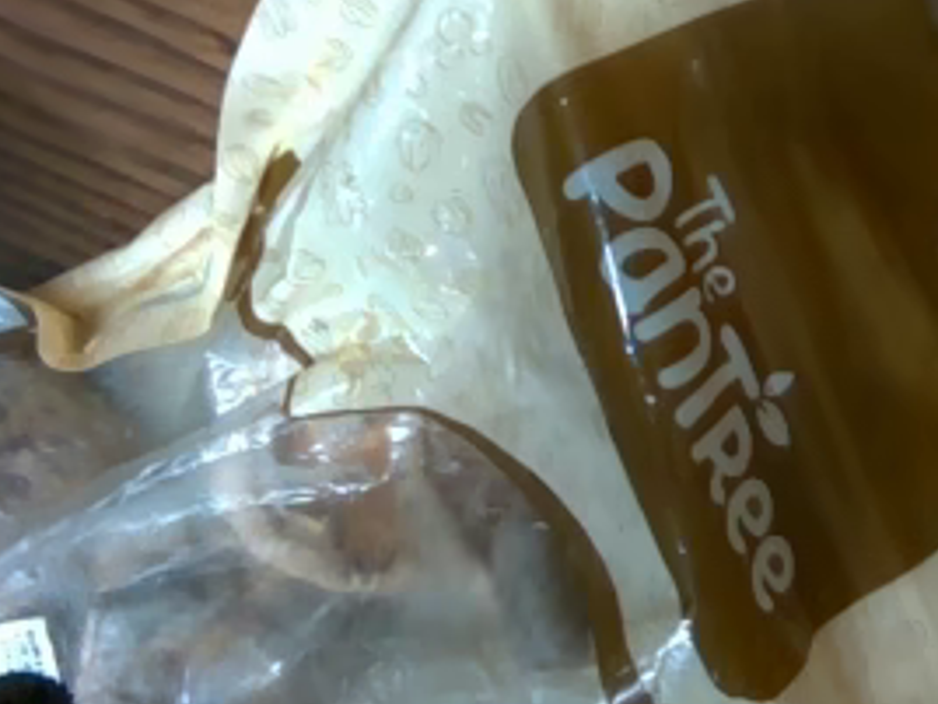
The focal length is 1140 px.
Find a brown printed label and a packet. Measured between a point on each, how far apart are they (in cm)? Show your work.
Brown printed label: pixel (810, 285), depth ≈ 12.6 cm
Packet: pixel (579, 408), depth ≈ 12.4 cm
Offset in the image plane ≈ 2.9 cm
Depth offset = 12.6 − 12.4 = 0.2 cm
Total distance = √(offset in the image plane² + depth offset²) = √(2.9² + 0.2²) = 2.9 cm
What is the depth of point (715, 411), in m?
0.121
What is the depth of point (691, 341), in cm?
12.0
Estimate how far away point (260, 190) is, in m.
0.160
